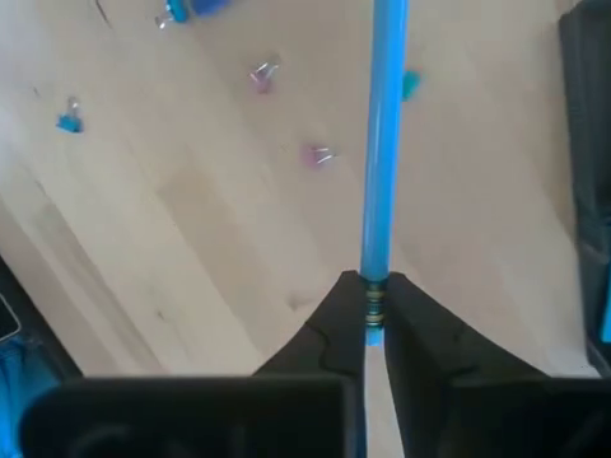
Which one is deeper in the image, the surface at (262, 300) or the surface at (26, 347)? Answer: the surface at (26, 347)
With the surface at (181, 38) as zero, what's the depth of the surface at (27, 208)? Answer: Just about 8.8 centimetres.
Distance, the surface at (181, 38) to the surface at (26, 347)? Answer: Roughly 31.6 centimetres in a straight line.
Estimate the true distance between the surface at (27, 208) and the surface at (106, 162). Answer: Looks like 9.8 centimetres.
